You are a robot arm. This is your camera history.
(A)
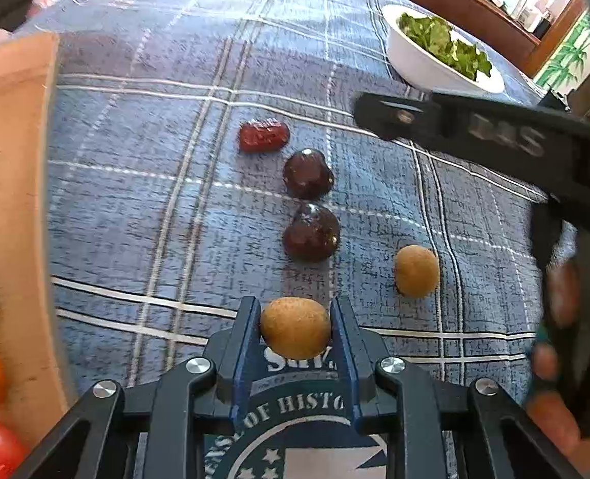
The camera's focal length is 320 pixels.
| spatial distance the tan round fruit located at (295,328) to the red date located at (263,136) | 11.2 centimeters |
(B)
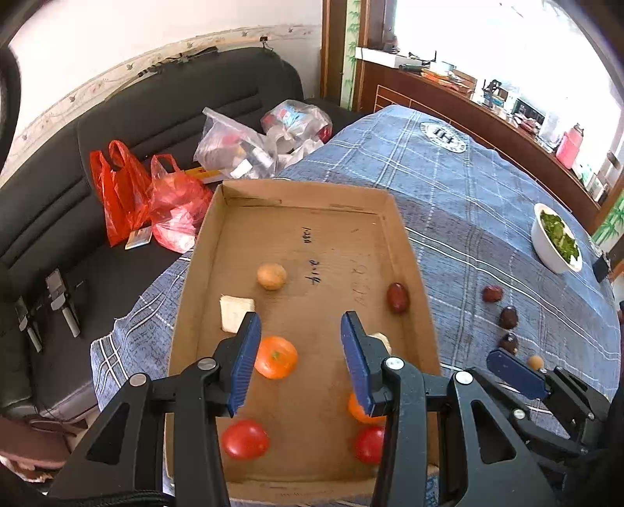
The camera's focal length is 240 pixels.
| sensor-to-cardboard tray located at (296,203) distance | 28.7 centimeters |
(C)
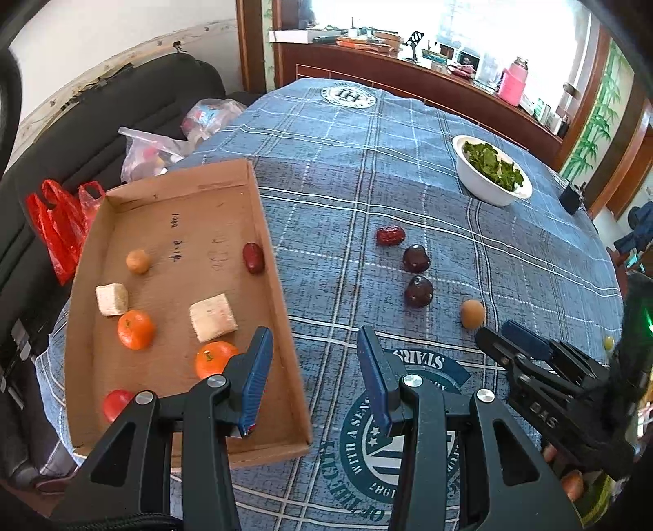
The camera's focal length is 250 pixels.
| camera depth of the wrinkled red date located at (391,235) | 24.7 centimeters |
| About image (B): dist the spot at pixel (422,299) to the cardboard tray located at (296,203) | 17.8 centimeters |
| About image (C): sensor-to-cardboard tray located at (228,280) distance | 22.4 centimeters |
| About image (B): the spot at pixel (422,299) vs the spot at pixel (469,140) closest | the spot at pixel (422,299) |
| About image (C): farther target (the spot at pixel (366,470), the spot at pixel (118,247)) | the spot at pixel (118,247) |
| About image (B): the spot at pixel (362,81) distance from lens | 90.8 centimeters |
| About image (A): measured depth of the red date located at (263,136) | 17.5 centimeters |
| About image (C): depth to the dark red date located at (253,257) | 22.5 centimeters |
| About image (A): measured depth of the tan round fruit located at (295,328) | 11.2 centimeters |
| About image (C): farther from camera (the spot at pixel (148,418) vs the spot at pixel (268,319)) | the spot at pixel (268,319) |
